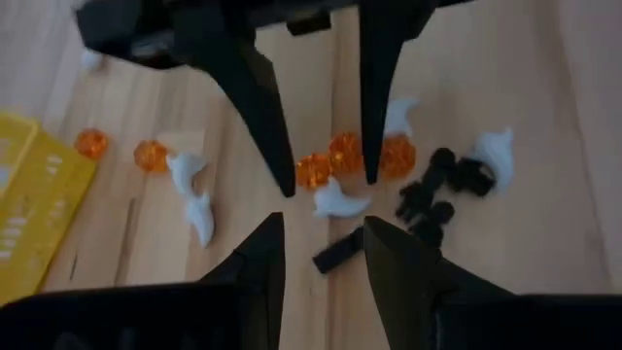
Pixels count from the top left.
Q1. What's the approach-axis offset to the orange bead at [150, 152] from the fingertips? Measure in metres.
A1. 0.113 m

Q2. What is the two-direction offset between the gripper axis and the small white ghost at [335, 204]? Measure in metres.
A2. right by 0.003 m / down by 0.020 m

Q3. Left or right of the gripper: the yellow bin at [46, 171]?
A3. left

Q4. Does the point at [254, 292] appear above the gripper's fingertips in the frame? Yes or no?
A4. no

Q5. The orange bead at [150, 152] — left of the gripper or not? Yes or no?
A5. yes

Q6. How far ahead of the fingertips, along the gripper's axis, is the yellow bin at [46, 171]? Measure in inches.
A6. 3.7 in

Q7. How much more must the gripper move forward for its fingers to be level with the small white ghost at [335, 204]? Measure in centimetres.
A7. 6.7 cm

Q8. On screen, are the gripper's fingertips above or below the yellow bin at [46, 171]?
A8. below

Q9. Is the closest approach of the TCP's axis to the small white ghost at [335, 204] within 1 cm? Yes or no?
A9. no

